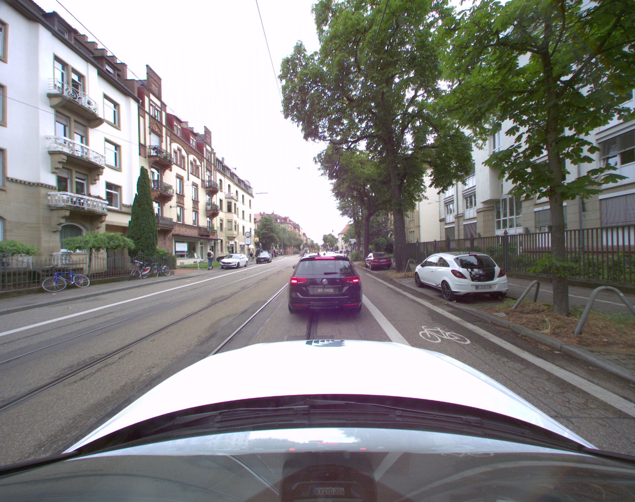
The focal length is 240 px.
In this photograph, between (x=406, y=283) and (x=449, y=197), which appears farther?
(x=449, y=197)

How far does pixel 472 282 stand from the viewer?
272 inches

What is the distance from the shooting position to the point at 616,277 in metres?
7.48

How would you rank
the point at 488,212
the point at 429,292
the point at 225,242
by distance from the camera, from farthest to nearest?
the point at 225,242, the point at 488,212, the point at 429,292

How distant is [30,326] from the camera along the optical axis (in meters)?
5.28

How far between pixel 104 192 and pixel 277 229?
59941 mm

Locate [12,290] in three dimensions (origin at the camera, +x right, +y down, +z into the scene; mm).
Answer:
(-11243, 1479, 8631)

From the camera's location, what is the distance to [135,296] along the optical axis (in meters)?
8.96

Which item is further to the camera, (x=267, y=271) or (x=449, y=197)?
(x=449, y=197)

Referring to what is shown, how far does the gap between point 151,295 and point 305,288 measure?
718cm

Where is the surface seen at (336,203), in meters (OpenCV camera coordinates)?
(2.16, -6.61, 34.35)

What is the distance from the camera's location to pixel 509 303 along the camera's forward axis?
6224 millimetres

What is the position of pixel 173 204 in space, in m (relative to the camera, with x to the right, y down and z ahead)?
(-17.28, -5.17, 27.59)

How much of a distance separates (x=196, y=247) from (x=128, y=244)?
62.1 feet

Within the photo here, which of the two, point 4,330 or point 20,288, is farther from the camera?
point 20,288

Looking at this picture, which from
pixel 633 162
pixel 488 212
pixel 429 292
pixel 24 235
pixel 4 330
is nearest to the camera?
pixel 4 330

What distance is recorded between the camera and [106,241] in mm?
13275

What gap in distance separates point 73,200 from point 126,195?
525 cm

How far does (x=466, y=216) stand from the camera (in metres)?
24.5

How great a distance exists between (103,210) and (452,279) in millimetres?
22961

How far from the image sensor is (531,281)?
5354mm

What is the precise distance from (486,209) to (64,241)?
3279 cm

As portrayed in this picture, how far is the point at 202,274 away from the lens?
18.7 metres
